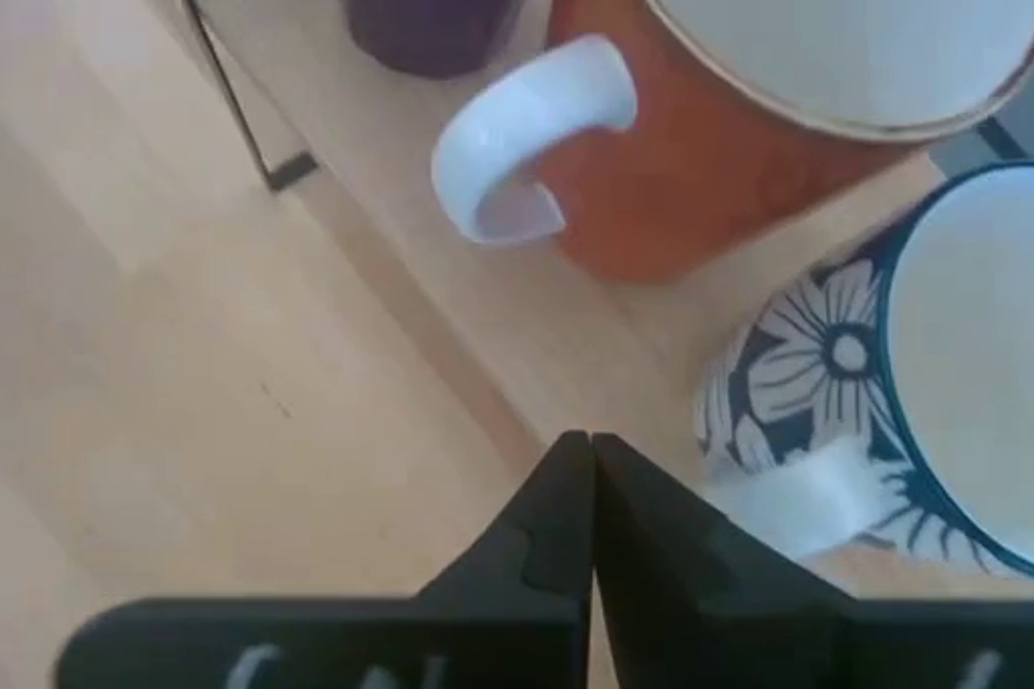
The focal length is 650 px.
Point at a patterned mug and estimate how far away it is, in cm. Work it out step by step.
Position in the image: (942, 395)
Edges: (939, 190), (939, 559)
Span in the image = 559 - 190 = 369 px
Actual span ≈ 7.3 cm
Depth = focal length * actual span / span in the image = 650 * 7.3 / 369 = 12.9 cm
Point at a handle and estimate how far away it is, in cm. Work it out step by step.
Position in the image: (565, 97)
Edges: (455, 225), (622, 58)
Span in the image = sqrt((622 - 455)^2 + (225 - 58)^2) = 236 px
Actual span ≈ 4.7 cm
Depth = focal length * actual span / span in the image = 650 * 4.7 / 236 = 12.9 cm
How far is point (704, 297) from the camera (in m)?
0.23
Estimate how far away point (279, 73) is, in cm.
21.7
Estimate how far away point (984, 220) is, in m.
0.13
